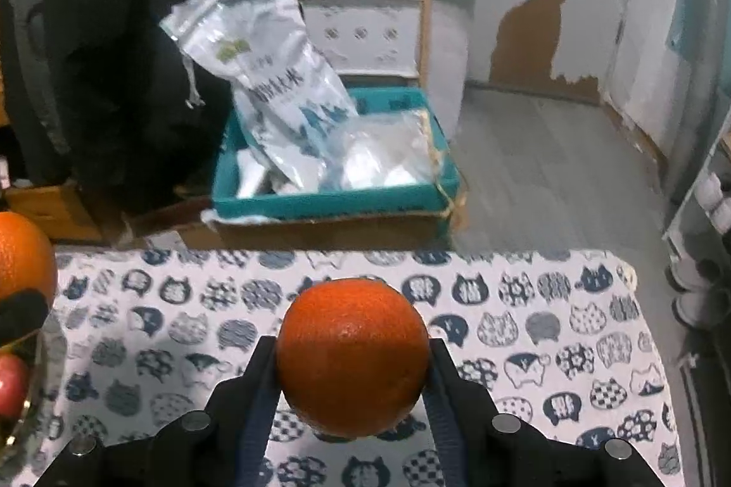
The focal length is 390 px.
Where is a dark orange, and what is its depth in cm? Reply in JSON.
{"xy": [351, 349], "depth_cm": 9.4}
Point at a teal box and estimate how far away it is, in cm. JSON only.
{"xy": [372, 100], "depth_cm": 68.7}
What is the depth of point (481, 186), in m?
1.079
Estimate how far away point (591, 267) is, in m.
0.378
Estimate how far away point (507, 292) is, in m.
0.377
